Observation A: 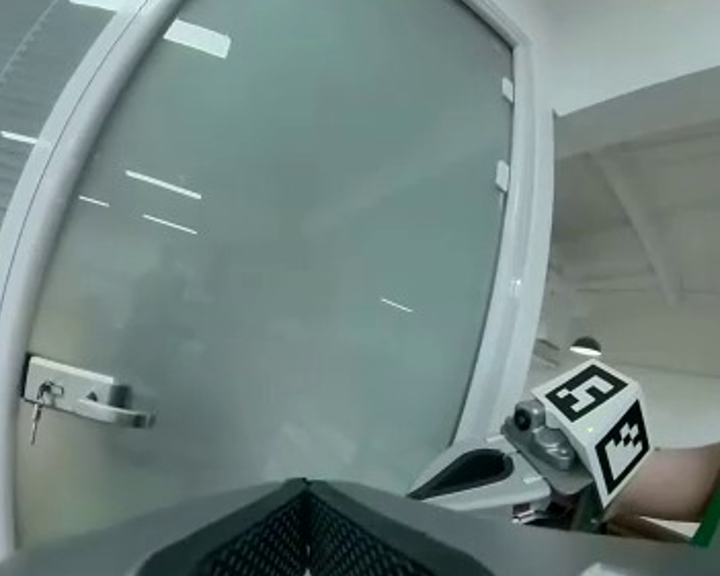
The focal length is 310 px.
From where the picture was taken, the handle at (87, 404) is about 0.30m away.
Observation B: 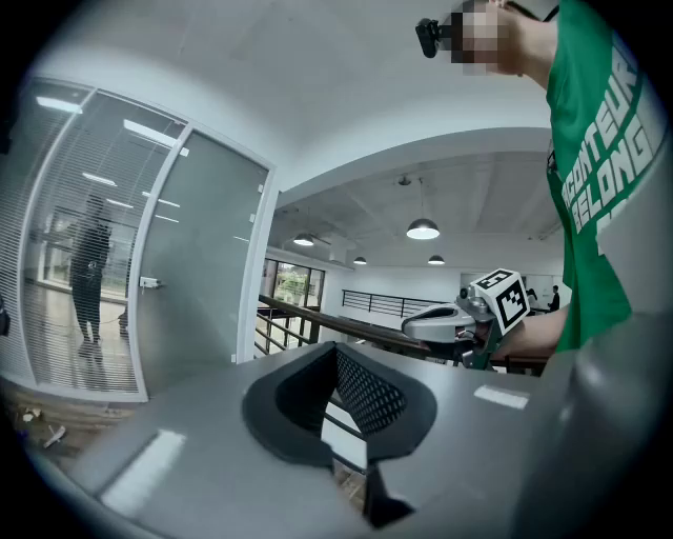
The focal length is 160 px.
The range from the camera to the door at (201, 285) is 1.07m.
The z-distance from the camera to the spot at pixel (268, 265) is 5.22m.
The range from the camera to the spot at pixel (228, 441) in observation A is 0.44m.
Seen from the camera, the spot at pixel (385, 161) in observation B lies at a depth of 1.04m.
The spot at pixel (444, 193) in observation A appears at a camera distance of 0.70m.
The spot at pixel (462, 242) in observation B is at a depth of 4.90m.
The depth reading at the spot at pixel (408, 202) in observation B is 3.65m.
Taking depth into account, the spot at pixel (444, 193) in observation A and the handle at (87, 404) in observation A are 0.77m apart.
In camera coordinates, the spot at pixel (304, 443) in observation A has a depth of 0.51m.
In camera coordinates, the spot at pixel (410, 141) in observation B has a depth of 0.82m.
